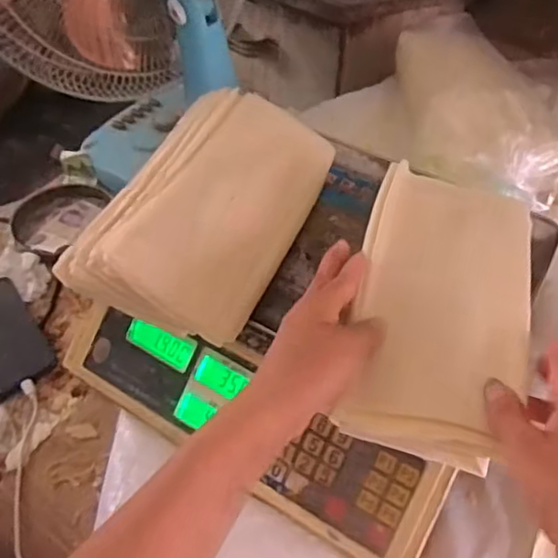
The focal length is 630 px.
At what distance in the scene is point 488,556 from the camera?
1.531 feet

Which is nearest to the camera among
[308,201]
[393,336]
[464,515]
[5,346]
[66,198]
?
[393,336]

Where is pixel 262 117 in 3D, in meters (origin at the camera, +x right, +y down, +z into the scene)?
(-0.015, -0.151, 0.578)

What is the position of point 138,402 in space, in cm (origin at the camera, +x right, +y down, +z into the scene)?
(-11.6, 10.2, 54.0)

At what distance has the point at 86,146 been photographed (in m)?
0.895

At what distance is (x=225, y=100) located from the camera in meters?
0.587

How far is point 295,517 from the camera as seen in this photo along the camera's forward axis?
0.486 metres

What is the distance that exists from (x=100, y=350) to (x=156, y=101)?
50.0 cm

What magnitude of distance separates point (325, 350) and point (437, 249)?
153mm

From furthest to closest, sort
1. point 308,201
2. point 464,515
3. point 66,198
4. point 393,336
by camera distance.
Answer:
point 66,198, point 308,201, point 464,515, point 393,336

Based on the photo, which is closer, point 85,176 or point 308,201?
point 308,201

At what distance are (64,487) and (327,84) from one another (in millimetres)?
607

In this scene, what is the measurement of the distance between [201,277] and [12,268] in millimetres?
416

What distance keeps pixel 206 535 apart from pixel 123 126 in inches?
27.31

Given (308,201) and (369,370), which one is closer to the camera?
(369,370)

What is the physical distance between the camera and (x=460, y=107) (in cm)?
64.8

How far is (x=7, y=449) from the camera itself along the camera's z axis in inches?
25.59

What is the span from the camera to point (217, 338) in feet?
1.487

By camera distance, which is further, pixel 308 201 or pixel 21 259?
pixel 21 259

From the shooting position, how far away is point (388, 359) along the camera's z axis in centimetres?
41.8

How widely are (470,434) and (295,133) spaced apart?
325 mm

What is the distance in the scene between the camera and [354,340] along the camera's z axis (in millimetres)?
388

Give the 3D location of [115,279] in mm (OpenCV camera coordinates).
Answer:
(-113, -1, 445)
